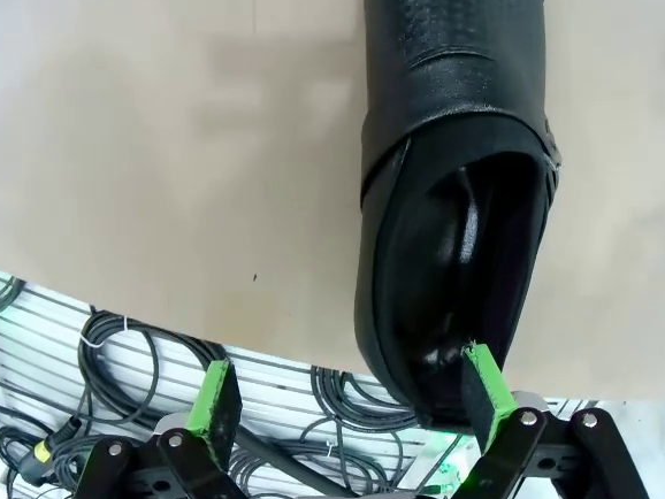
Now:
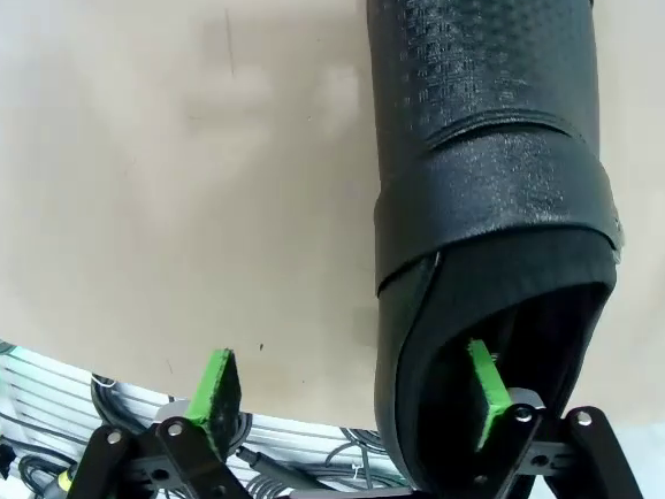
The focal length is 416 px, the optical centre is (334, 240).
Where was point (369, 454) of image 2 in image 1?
[344, 431]
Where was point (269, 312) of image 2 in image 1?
[263, 243]
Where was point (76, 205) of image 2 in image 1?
[101, 139]
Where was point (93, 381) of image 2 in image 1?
[82, 340]
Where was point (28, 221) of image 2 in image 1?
[53, 153]
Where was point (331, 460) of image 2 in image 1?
[306, 436]
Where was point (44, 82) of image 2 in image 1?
[87, 31]
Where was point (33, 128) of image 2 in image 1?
[72, 70]
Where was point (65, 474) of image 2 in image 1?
[41, 444]
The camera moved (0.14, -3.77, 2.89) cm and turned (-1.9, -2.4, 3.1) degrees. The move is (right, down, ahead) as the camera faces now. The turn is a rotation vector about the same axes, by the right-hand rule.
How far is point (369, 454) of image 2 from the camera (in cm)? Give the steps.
Same point in image 1: (344, 431)
Lens distortion: too large to triangulate
Depth by eye ~ 44.4 cm
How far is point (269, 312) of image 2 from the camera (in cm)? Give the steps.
Same point in image 1: (263, 243)
Lens distortion: small
Corrected for the turn = (263, 243) rotated by (1.9, 2.4, -3.1) degrees = (281, 233)
Disparity in y = 233 - 312 = -79 px
Pixels from centre = 233 - 240 = -7 px
Depth = (focal length * move down - pixels from centre * move ahead) / disparity = (416 * (-3.77) - (-7) * 2.89) / (-79) = (-1568.32 - (-20.23)) / (-79) = -1548.09 / (-79) = 19.6 cm
